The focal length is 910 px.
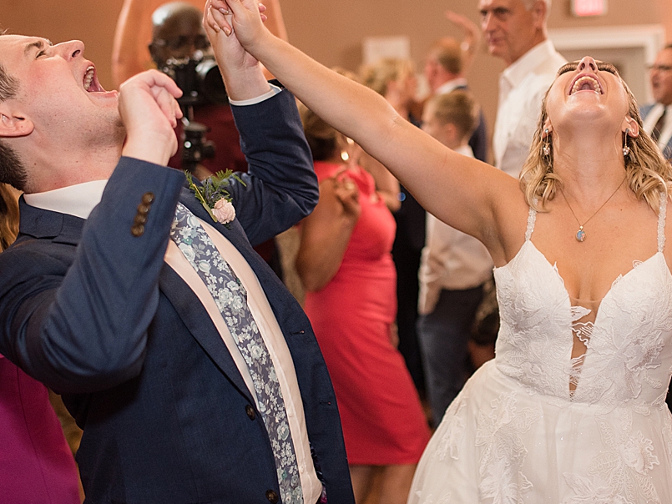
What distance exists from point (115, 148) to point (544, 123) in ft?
3.01

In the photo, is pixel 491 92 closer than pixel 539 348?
No

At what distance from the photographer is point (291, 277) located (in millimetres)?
3195

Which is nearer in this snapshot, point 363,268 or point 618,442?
point 618,442

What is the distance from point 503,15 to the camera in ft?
10.2

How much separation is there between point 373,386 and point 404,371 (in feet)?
0.40

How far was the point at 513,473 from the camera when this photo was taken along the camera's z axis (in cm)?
166

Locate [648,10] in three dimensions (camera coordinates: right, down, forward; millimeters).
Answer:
(2200, -1702, 6251)

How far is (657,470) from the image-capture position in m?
1.61

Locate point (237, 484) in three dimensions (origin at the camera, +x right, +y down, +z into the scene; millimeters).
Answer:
(-131, 310, 1246)

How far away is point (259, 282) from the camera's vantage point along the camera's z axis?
1.41m

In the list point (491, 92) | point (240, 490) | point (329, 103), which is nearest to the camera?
point (240, 490)

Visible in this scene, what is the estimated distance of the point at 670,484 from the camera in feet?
5.28

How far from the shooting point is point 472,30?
5.51m

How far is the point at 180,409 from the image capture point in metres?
1.24

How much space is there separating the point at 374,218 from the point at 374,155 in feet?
3.83

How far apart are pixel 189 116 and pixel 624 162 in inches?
56.3

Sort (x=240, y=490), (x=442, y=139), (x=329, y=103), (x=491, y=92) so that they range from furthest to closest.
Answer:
(x=491, y=92) → (x=442, y=139) → (x=329, y=103) → (x=240, y=490)

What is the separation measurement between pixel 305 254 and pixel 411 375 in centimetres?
225

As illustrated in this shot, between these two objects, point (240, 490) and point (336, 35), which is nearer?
point (240, 490)

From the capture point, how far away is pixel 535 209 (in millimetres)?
1732

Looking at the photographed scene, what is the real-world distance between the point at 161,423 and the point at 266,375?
0.16 metres

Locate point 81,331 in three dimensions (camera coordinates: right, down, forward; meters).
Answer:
(-0.28, 0.09, 1.03)
